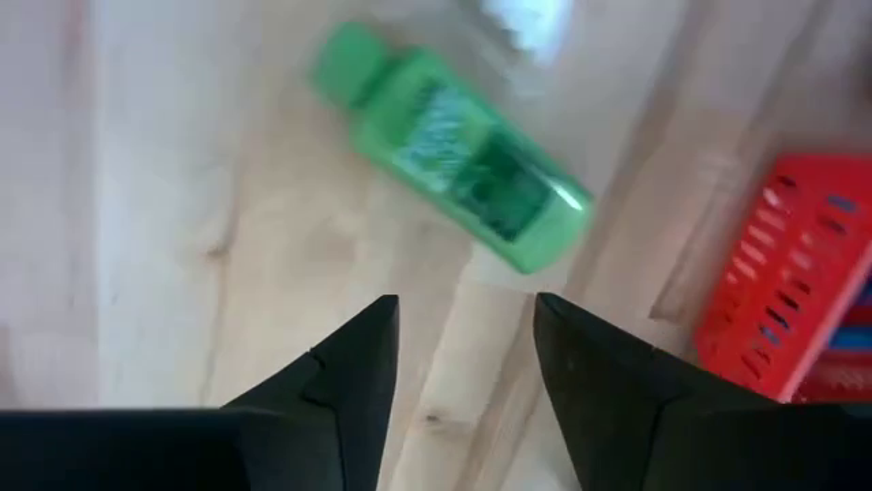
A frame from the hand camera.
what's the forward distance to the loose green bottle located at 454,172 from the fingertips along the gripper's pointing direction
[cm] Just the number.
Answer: 3.8
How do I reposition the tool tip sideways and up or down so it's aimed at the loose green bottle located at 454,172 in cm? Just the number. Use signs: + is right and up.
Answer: (-0.5, 2.9)
